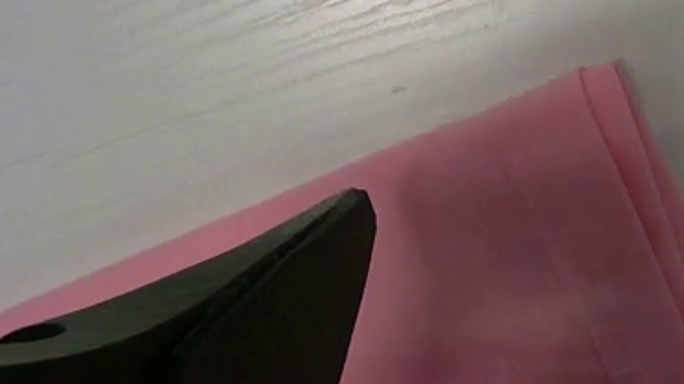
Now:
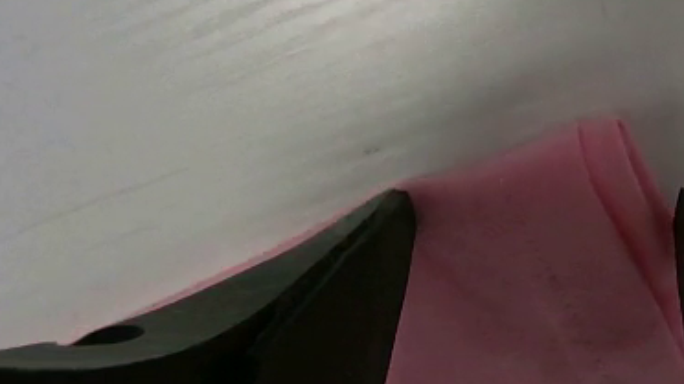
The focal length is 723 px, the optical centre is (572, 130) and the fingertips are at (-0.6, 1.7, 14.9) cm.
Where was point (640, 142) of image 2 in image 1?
[637, 89]
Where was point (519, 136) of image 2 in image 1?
[529, 79]
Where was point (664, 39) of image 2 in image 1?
out of view
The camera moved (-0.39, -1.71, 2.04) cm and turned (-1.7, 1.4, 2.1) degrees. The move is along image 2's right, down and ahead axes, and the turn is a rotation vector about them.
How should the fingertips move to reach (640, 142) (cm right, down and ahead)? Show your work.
Same point in image 1: (637, 89)
Lens distortion: small
With the camera's turn undone = (637, 89) rotated by (1.7, -1.4, -2.1) degrees = (617, 66)
Disparity in y = 66 - 142 = -76 px
Pixels from centre = 66 - 130 = -64 px
Depth = (focal length * move down - pixels from centre * move ahead) / disparity = (723 * (-1.71) - (-64) * 2.04) / (-76) = (-1236.33 - (-130.56)) / (-76) = -1105.77 / (-76) = 14.5 cm
Right of the camera = (x - centre x) * depth / focal length = (640 - 572) * 14.5 / 723 = 1.4 cm
Down from the camera = (y - centre y) * depth / focal length = (142 - 130) * 14.5 / 723 = 0.2 cm
Offset = (right, down, depth) - fingertips = (1.4, 0.2, 14.5) - (-0.6, 1.7, 14.9) = (2.0, -1.5, -0.4) cm
Between the fingers? maybe
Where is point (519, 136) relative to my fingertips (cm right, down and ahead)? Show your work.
Same point in image 1: (529, 79)
Lens distortion: small
With the camera's turn undone = (529, 79) rotated by (1.7, -1.4, -2.1) degrees = (509, 59)
Disparity in y = 59 - 136 = -77 px
Pixels from centre = 59 - 130 = -71 px
Depth = (focal length * move down - pixels from centre * move ahead) / disparity = (723 * (-1.71) - (-71) * 2.04) / (-77) = (-1236.33 - (-144.84)) / (-77) = -1091.49 / (-77) = 14.2 cm
Right of the camera = (x - centre x) * depth / focal length = (519 - 572) * 14.2 / 723 = -1.0 cm
Down from the camera = (y - centre y) * depth / focal length = (136 - 130) * 14.2 / 723 = 0.1 cm
Offset = (right, down, depth) - fingertips = (-1.0, 0.1, 14.2) - (-0.6, 1.7, 14.9) = (-0.4, -1.6, -0.7) cm
Between the fingers? maybe
